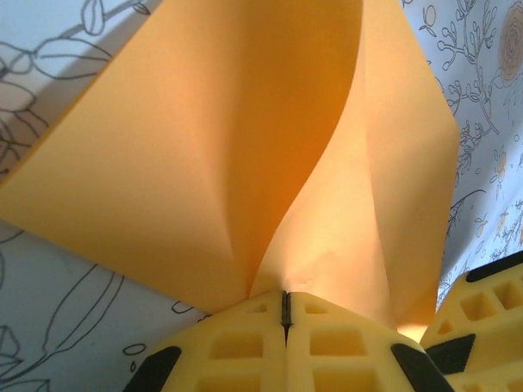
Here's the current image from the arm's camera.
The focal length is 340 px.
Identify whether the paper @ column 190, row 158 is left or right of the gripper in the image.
Left for the paper @ column 190, row 158.
